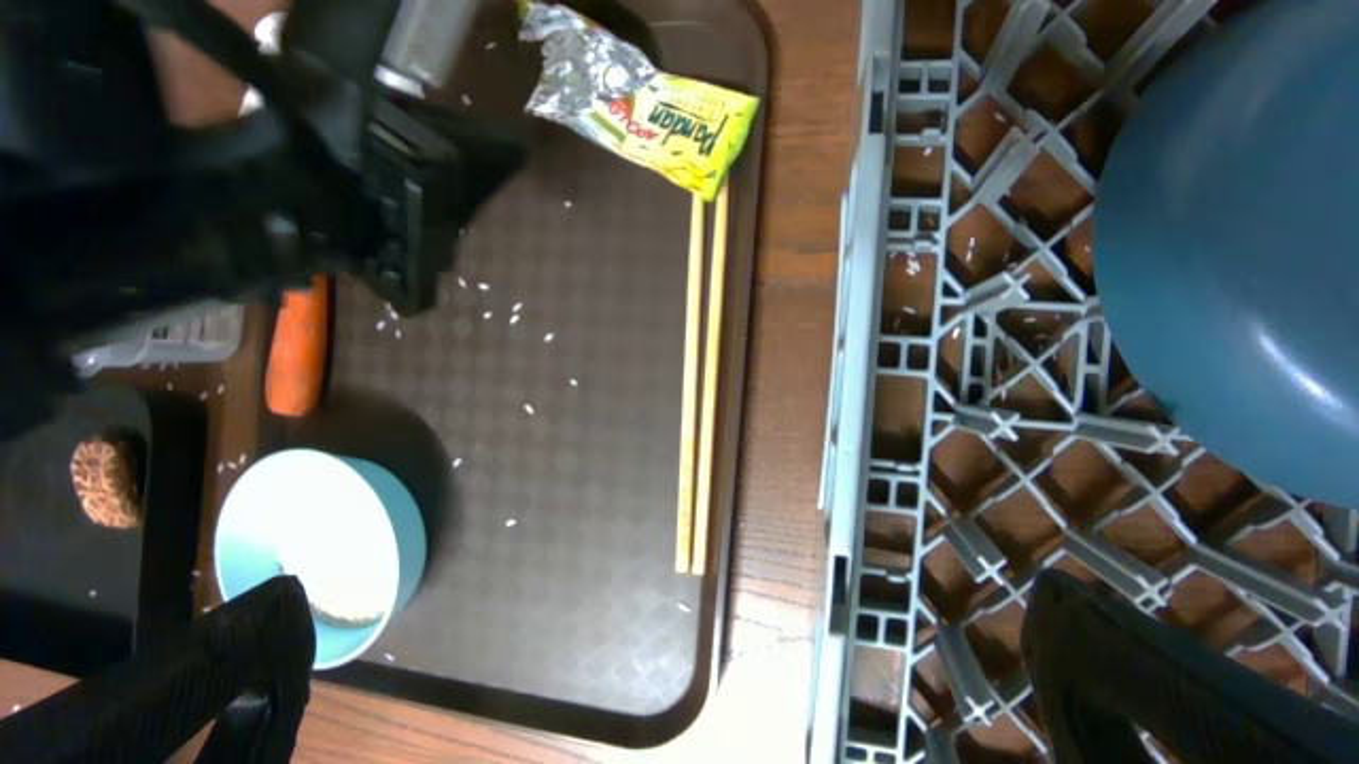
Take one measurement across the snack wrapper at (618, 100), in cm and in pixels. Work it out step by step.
Physical size ≈ 5.3 cm
Endpoints: (598, 143), (641, 53)
Size in the image = √((641 − 598)² + (143 − 53)²) = 100 px
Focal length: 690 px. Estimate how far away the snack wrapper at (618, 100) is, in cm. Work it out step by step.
Depth = focal length × physical size ÷ size in the image = 690 × 5.3 ÷ 100 = 36.6 cm
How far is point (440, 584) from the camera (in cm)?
40.6
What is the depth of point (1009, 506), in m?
0.33
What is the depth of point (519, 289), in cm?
39.4
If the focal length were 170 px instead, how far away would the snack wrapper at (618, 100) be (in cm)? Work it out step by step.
Depth = focal length × physical size ÷ size in the image = 170 × 5.3 ÷ 100 = 9.0 cm
